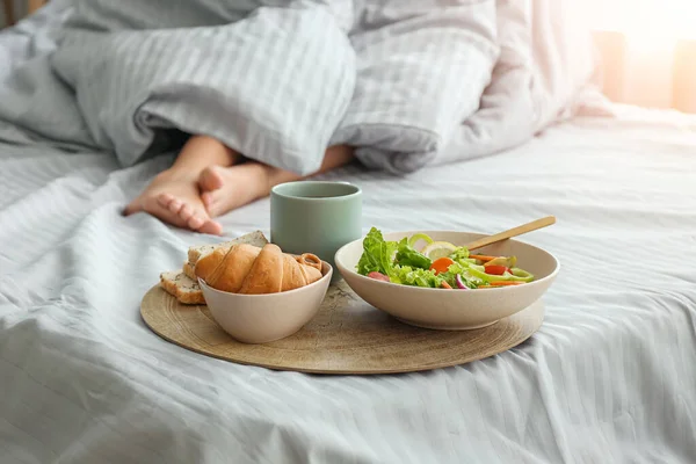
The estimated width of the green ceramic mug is ninety-three millimetres.
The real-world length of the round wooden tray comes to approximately three hundred fifty-four millimetres.
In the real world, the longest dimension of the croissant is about one hundred fifteen millimetres.
